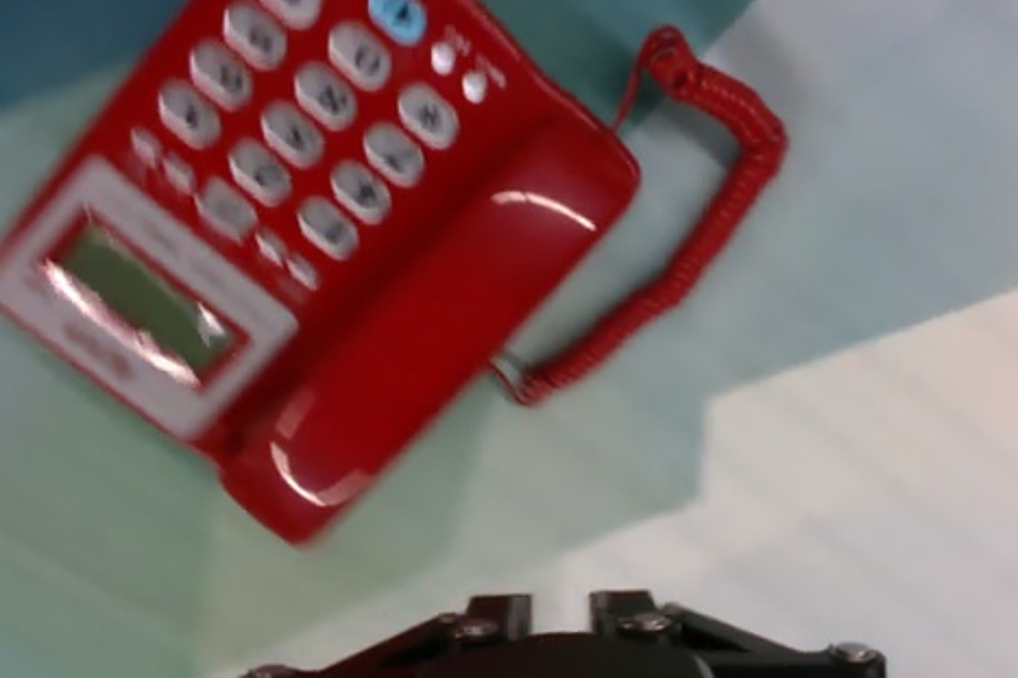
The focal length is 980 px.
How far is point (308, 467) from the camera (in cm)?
38.5
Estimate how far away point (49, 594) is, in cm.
50.5
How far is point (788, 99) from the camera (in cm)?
37.0
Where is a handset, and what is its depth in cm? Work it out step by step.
Position in the image: (426, 336)
Edges: (258, 516), (613, 138)
Apparent size = √((613 − 258)² + (516 − 138)²) = 519 px
Real size ≈ 20.0 cm
Distance = focal length × real size ÷ apparent size = 980 × 20.0 ÷ 519 = 37.8 cm
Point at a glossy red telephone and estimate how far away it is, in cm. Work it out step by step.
Position in the image: (338, 188)
Edges: (150, 420), (484, 11)
Apparent size = √((484 − 150)² + (420 − 11)²) = 528 px
Real size ≈ 19.5 cm
Distance = focal length × real size ÷ apparent size = 980 × 19.5 ÷ 528 = 36.2 cm
